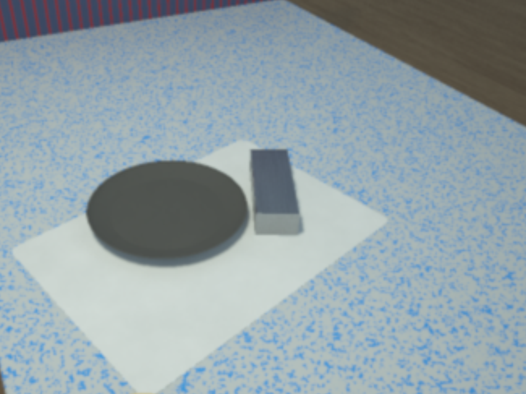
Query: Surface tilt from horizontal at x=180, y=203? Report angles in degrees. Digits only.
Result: 0
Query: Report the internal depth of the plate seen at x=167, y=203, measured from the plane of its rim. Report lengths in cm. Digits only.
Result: 1.3
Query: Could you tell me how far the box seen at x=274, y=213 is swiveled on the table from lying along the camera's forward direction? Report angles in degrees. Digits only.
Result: 6
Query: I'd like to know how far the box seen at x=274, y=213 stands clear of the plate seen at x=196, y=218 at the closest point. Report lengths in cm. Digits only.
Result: 0.8
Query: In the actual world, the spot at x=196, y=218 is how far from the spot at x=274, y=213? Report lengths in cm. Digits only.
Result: 10.7
